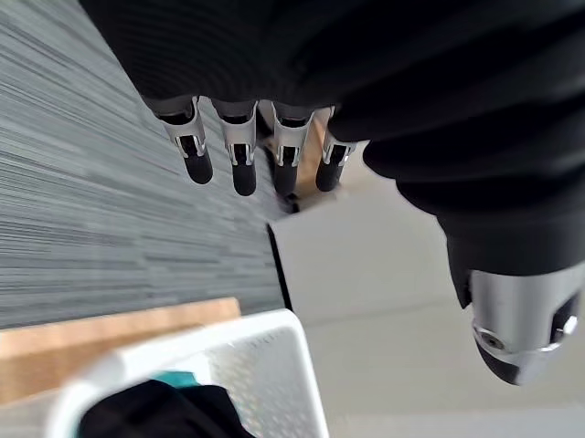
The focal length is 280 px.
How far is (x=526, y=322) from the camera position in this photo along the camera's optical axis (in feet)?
0.294

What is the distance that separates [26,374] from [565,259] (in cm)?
30.0

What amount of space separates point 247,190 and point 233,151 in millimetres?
37

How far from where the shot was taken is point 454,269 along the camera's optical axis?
100mm

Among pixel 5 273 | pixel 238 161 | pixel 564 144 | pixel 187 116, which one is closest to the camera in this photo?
pixel 564 144

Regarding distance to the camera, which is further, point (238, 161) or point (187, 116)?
point (238, 161)

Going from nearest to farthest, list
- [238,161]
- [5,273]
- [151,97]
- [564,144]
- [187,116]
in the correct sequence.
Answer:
1. [564,144]
2. [151,97]
3. [187,116]
4. [238,161]
5. [5,273]

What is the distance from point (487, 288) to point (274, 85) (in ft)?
0.286

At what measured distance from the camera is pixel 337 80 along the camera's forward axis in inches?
2.21

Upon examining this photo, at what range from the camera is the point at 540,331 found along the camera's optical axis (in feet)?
0.297

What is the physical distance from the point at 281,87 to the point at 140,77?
3.5 centimetres

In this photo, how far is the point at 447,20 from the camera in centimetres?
4.2

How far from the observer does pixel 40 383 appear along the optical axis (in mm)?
195

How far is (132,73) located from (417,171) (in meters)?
0.073

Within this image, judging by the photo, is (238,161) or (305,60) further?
(238,161)

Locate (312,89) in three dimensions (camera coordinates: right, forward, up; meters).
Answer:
(0.003, 0.060, 0.030)

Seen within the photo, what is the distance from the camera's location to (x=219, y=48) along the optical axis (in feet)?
0.179

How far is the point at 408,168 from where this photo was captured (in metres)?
0.069

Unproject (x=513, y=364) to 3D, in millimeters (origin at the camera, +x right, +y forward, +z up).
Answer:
(99, 128, -63)

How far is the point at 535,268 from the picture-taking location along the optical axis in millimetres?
75

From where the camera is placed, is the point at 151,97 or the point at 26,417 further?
the point at 26,417

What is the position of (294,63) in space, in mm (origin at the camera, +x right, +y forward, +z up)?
(-1, 55, 33)
